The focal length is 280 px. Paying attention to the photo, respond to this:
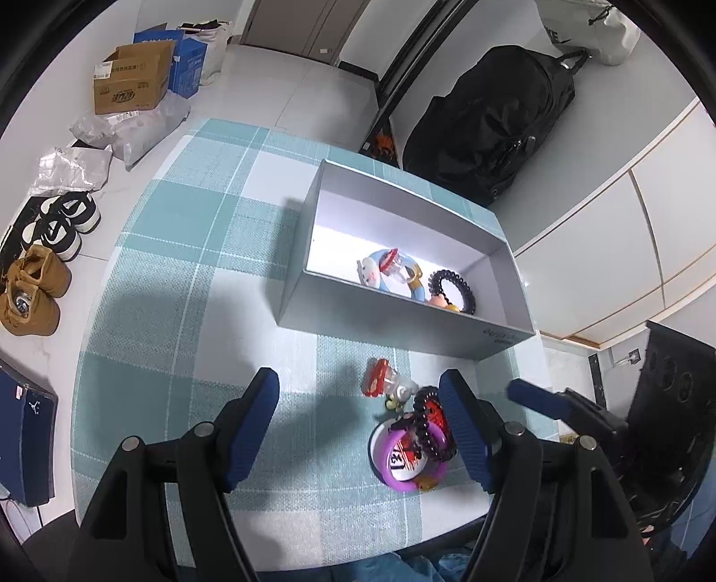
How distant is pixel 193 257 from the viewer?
0.518 ft

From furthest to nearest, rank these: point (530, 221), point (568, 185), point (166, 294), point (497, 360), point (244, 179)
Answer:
point (530, 221), point (568, 185), point (497, 360), point (244, 179), point (166, 294)

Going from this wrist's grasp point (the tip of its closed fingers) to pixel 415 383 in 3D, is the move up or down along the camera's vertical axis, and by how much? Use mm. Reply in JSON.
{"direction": "down", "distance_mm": 21}

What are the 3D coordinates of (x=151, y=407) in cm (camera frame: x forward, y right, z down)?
(11.0, -11.1, 5.5)

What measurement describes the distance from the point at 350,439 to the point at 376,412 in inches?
1.00

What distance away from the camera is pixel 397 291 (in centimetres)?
22.1

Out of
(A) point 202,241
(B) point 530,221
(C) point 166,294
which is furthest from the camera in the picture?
(B) point 530,221

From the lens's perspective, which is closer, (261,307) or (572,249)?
(261,307)

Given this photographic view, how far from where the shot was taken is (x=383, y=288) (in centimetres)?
20.9

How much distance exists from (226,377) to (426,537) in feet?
0.560

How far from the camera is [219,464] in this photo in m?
0.061

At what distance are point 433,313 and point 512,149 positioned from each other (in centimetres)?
44.0

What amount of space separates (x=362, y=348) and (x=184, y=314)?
0.387ft

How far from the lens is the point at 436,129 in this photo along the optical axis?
48.7 cm

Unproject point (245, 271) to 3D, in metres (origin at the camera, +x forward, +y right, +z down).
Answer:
(0.173, -0.075, -0.023)

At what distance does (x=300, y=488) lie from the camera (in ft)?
0.417

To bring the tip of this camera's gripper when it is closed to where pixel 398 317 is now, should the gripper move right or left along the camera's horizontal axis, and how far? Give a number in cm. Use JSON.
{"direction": "right", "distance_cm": 2.3}

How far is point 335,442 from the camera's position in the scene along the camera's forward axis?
0.488 feet

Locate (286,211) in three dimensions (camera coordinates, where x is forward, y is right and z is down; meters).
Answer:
(0.211, -0.058, -0.076)

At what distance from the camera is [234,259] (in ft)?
0.565

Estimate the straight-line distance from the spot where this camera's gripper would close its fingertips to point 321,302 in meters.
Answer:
0.042

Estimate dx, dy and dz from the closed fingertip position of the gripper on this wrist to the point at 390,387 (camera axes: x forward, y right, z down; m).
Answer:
(0.038, 0.021, 0.017)

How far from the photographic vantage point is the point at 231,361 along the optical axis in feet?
0.472

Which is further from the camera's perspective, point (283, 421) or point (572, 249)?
point (572, 249)

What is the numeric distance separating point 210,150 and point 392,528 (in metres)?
0.337

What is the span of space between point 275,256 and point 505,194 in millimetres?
536

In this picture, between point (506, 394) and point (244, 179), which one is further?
point (244, 179)
